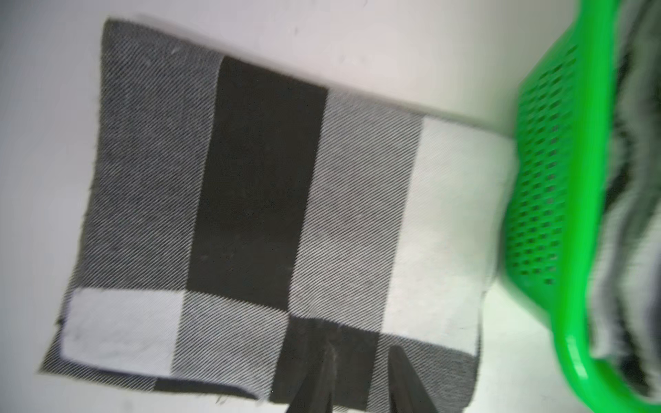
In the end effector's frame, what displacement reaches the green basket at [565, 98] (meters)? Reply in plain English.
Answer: 0.140 m right, 0.083 m up and 0.096 m forward, gripper frame.
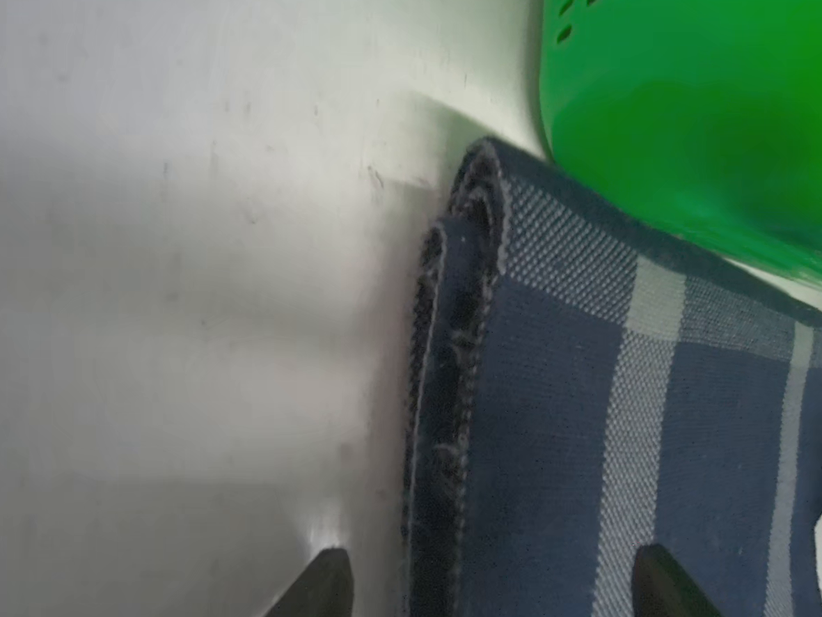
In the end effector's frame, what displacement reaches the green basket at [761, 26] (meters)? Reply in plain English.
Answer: 0.059 m right, 0.088 m up and 0.037 m forward, gripper frame.
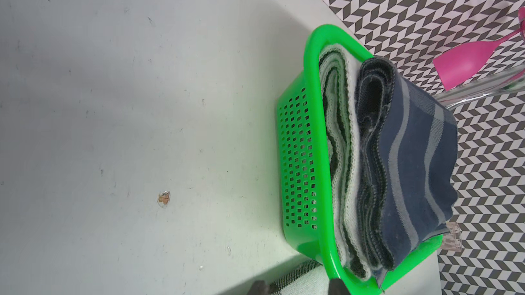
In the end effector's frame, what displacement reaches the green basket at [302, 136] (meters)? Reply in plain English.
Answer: 0.026 m right, 0.003 m up and 0.144 m forward, gripper frame.
